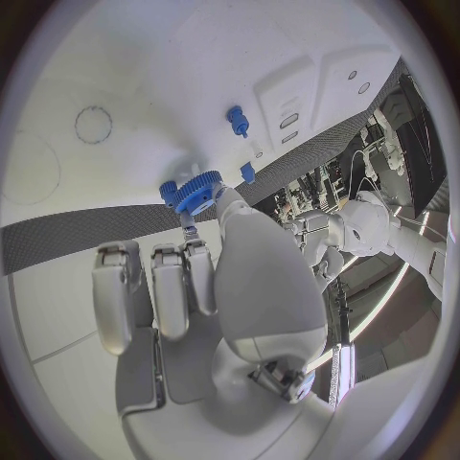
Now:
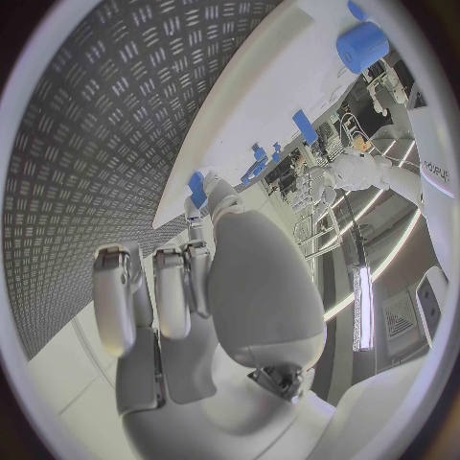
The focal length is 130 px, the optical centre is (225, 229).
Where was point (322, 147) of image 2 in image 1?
[313, 196]
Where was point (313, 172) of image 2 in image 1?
[313, 219]
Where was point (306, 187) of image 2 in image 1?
[296, 240]
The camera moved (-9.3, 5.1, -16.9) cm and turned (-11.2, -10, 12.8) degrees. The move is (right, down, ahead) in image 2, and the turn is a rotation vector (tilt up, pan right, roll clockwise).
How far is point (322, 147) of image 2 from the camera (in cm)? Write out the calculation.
Match in image 1: (313, 196)
Lens distortion: too large to triangulate
Estimated depth ≈ 64.0 cm
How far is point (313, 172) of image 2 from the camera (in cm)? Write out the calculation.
Match in image 1: (313, 219)
Lens distortion: too large to triangulate
Estimated depth ≈ 34.2 cm
